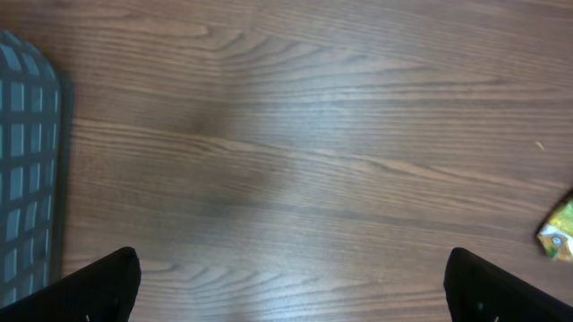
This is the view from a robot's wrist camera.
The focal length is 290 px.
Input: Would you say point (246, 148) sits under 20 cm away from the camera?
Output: no
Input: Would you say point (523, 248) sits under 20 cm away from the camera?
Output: no
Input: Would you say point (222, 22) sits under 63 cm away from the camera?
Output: yes
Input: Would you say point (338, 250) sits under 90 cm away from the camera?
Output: yes
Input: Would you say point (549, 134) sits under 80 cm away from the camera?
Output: yes
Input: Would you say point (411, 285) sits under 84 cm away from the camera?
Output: yes
